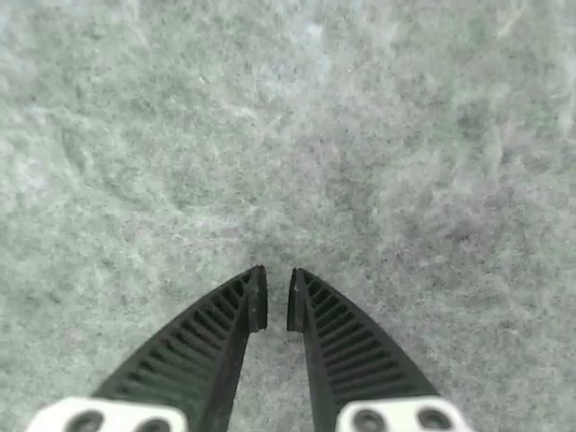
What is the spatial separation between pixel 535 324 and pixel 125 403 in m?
0.132

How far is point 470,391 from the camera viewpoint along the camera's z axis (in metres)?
0.139

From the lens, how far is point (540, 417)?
142 millimetres

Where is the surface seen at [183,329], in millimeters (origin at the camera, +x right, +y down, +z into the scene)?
(-23, 28, 96)

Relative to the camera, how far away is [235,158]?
0.415 feet

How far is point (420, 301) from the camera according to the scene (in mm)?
135

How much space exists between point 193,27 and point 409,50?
68 millimetres

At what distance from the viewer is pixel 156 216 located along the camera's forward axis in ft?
0.409

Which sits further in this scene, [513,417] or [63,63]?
[513,417]

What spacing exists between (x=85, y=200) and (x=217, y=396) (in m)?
0.073

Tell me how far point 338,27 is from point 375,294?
0.085 meters

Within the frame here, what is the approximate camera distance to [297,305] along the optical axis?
0.110 metres

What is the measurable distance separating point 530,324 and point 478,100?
0.254 ft

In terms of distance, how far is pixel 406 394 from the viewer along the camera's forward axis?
0.081 meters

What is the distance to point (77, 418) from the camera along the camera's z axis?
0.070 m

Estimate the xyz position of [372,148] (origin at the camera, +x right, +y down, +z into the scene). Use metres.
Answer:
(0.028, -0.020, 0.130)

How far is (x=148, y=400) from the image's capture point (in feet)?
0.254

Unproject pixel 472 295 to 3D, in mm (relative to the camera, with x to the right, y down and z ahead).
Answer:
(63, 29, 137)

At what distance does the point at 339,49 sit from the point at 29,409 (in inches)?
5.73
